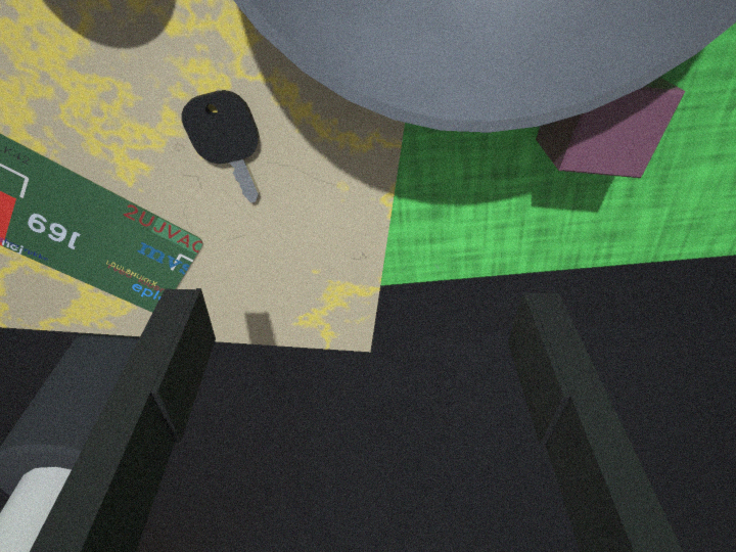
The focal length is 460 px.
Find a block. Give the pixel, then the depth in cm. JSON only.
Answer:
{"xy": [613, 133], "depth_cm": 13.9}

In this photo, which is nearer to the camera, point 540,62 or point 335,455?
point 540,62

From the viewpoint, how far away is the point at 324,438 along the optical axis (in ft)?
4.914

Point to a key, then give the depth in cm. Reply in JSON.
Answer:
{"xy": [224, 134], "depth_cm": 16.4}

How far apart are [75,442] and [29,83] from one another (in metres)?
0.208

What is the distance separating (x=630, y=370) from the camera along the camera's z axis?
1289 millimetres

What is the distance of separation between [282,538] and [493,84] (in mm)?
2234

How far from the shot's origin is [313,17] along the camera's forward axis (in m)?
0.117

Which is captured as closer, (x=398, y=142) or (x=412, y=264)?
(x=398, y=142)

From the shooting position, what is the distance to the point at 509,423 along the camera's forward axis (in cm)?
144.9

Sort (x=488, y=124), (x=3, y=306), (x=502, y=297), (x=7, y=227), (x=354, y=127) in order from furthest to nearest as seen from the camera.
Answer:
(x=502, y=297), (x=3, y=306), (x=7, y=227), (x=354, y=127), (x=488, y=124)

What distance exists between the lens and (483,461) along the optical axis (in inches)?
62.56

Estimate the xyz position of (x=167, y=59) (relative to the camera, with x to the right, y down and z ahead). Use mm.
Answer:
(-67, -72, 152)

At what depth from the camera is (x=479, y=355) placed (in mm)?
1249

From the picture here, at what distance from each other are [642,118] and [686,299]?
1214 millimetres

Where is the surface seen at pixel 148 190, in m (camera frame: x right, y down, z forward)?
(-0.087, -0.034, 0.182)

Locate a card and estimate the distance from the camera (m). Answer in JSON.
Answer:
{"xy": [88, 229], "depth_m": 0.192}

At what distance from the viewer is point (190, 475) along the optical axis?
5.405ft

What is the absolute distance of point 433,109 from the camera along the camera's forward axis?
0.396ft

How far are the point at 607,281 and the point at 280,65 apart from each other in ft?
3.655
